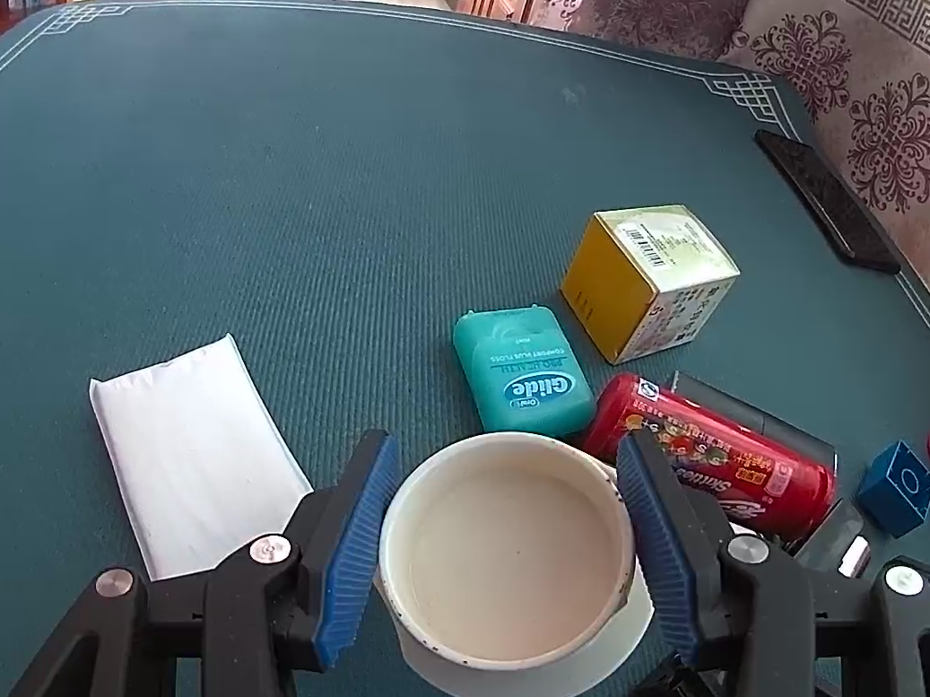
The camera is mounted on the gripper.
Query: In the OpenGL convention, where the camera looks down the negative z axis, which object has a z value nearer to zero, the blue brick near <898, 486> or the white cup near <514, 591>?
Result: The white cup
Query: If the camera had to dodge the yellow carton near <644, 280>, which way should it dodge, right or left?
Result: Left
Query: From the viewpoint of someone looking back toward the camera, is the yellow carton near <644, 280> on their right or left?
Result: Left
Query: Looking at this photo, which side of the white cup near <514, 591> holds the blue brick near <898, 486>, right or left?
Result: Right
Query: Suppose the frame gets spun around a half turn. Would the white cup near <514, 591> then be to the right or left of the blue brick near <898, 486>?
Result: Right
